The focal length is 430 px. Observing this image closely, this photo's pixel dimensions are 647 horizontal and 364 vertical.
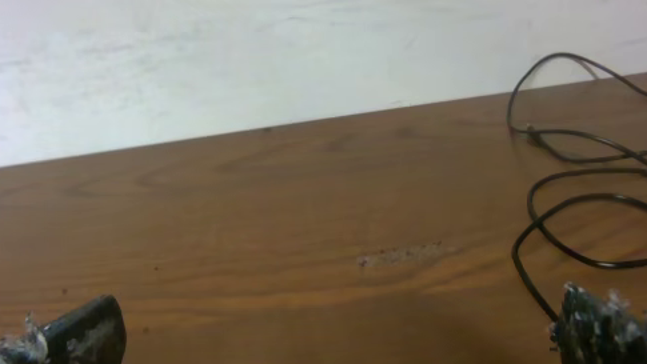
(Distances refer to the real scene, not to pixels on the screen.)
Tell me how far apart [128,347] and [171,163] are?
11.70 inches

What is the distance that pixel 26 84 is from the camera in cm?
58.3

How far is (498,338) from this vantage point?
276 mm

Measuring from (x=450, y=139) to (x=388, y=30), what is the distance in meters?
0.168

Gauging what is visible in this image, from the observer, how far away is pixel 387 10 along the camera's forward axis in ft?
1.802

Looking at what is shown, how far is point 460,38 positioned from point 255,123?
0.995 ft

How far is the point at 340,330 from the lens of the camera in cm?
30.1

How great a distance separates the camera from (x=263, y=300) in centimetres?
33.6

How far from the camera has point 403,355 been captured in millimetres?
277

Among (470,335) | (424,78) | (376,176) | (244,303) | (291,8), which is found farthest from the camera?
(424,78)

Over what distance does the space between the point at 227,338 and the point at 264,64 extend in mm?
380

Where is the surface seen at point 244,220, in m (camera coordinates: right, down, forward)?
(-0.078, 0.039, 0.433)

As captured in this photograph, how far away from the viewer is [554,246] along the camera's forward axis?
0.339m

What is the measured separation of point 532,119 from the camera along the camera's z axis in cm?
52.8

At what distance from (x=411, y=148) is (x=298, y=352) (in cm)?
29.4

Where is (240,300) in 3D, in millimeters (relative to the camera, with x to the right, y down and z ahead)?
(-65, 93, 340)

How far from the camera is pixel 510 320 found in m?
0.286

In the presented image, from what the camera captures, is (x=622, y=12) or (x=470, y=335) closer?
(x=470, y=335)

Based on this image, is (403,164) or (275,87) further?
(275,87)

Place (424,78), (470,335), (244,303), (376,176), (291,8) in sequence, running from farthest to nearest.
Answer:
(424,78) → (291,8) → (376,176) → (244,303) → (470,335)

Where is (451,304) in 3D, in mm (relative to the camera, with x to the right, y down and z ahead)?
(91, 87, 305)

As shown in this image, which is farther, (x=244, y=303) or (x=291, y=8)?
(x=291, y=8)

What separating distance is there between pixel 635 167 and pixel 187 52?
1.736 feet
